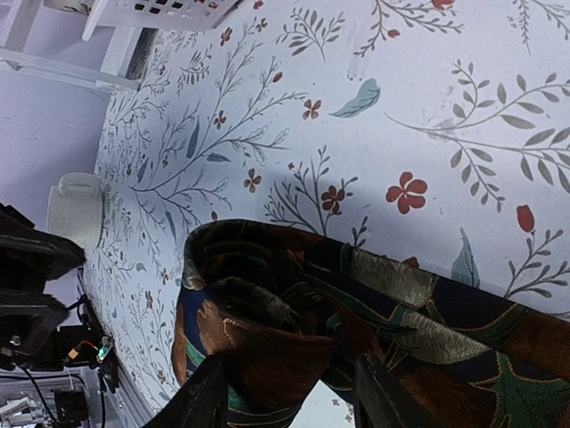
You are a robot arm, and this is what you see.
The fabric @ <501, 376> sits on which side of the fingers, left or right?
Right
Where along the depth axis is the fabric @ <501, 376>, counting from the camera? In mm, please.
74 mm
